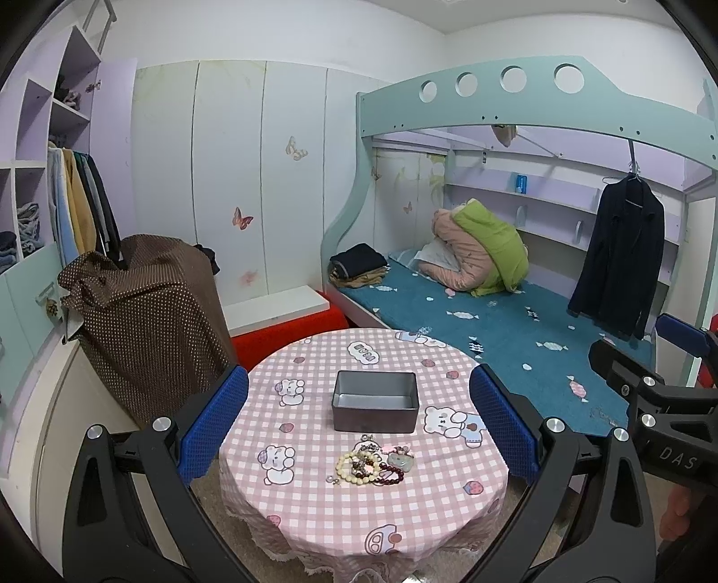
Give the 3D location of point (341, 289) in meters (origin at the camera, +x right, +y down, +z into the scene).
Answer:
(-0.113, 0.002, 1.674)

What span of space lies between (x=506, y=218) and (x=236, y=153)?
1.846 m

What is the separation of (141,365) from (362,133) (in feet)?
5.592

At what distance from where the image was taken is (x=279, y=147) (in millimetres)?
1391

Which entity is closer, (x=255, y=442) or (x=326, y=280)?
(x=255, y=442)

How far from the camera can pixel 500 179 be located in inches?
68.83

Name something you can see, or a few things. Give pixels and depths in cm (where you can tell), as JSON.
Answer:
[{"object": "pink checked cloth", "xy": [313, 502], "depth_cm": 30.6}, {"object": "teal mattress", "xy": [515, 341], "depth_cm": 112.6}, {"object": "red bench", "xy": [287, 335], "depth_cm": 141.4}, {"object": "hanging dark coat", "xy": [620, 259]}, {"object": "brown dotted cover", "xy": [147, 324], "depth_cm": 65.4}, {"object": "empty grey metal box", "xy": [375, 406]}]

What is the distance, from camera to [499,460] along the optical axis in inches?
13.85

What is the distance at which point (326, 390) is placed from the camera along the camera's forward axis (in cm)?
53.5

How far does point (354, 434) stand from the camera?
43.2 cm

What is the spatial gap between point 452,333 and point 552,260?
1.054m

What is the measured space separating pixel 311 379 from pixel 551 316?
4.602ft

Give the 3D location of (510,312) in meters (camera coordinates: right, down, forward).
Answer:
(0.835, 0.131, 1.371)

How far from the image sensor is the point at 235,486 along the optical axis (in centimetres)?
31.6

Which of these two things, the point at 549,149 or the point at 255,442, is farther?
the point at 549,149

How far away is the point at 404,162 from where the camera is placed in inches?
73.95

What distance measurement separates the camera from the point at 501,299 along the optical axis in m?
1.525

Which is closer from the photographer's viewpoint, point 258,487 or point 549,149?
point 258,487
